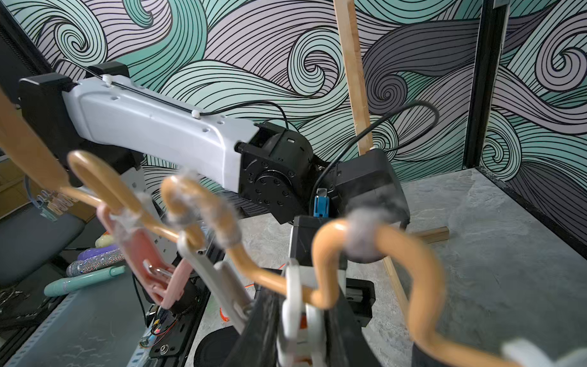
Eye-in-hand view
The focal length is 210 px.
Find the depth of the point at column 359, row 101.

0.319 metres.

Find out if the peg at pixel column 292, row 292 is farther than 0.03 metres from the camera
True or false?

True.

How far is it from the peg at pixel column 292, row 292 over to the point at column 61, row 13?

0.792 metres.

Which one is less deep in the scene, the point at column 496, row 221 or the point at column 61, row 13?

The point at column 496, row 221.

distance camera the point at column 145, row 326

0.510 metres.

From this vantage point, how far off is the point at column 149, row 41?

0.521 metres.

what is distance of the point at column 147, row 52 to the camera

0.533 metres.

